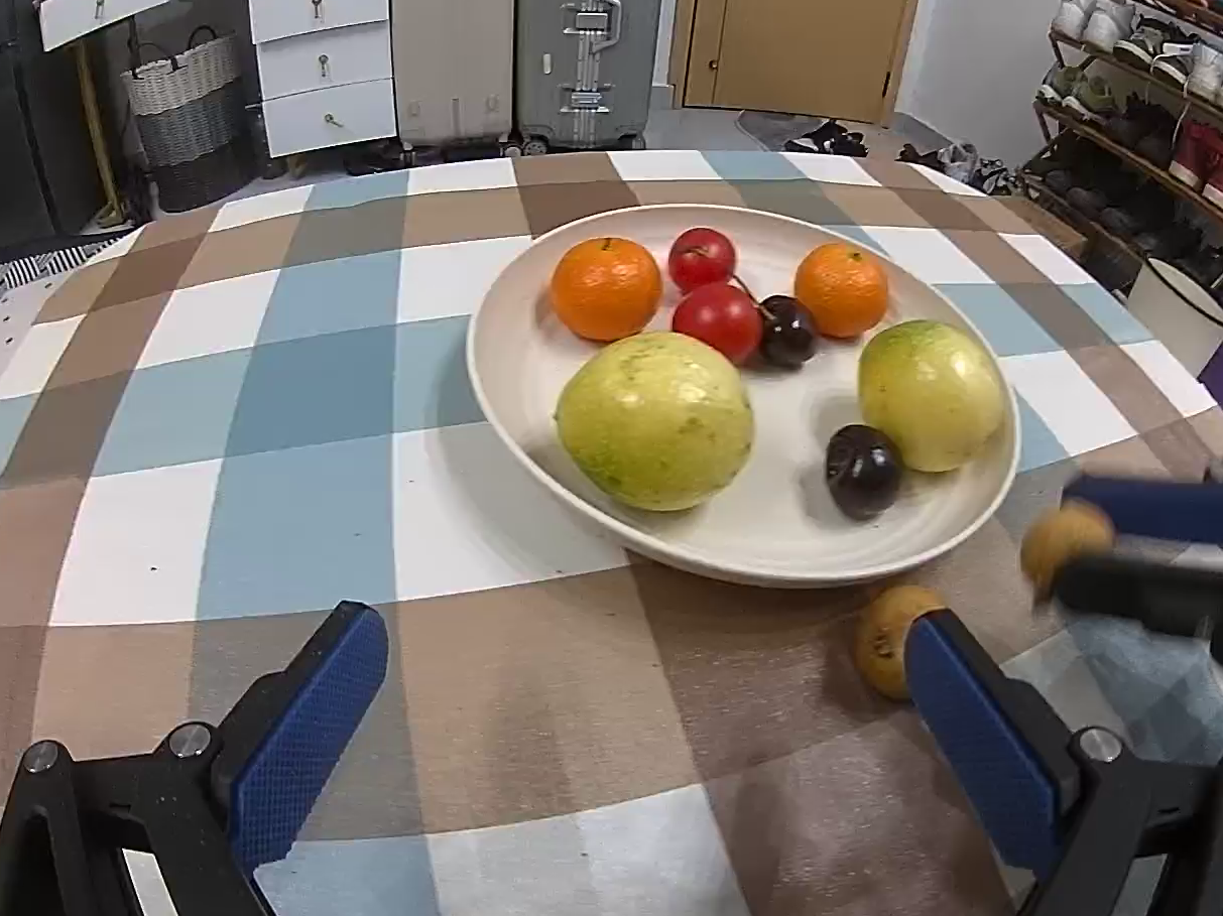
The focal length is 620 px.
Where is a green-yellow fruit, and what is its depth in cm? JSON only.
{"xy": [657, 422], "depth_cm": 19.3}
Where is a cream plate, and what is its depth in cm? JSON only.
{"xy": [774, 527], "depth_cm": 23.3}
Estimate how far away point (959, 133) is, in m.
2.672
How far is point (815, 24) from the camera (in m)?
2.659
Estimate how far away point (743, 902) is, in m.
0.138
